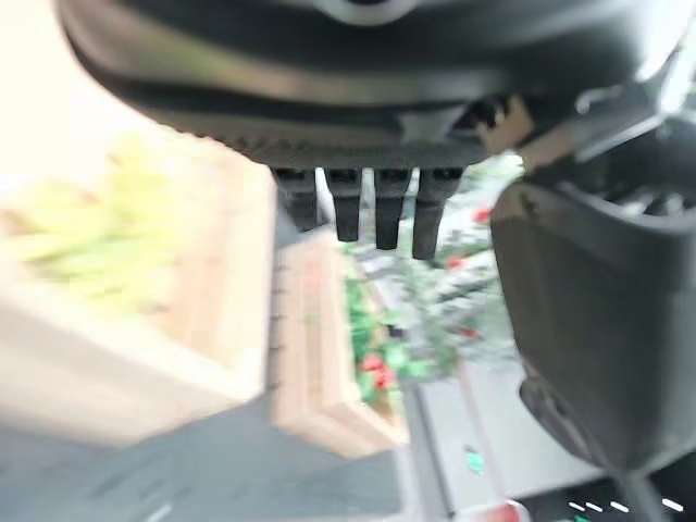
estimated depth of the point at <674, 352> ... 66 mm.
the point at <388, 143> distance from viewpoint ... 63 mm.
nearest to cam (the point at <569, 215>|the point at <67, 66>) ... The point at <569, 215>.
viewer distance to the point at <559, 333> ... 82 mm.
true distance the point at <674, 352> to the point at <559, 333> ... 21 mm.
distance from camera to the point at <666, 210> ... 61 mm.
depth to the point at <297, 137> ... 61 mm.
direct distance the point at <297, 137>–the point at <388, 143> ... 17 mm.
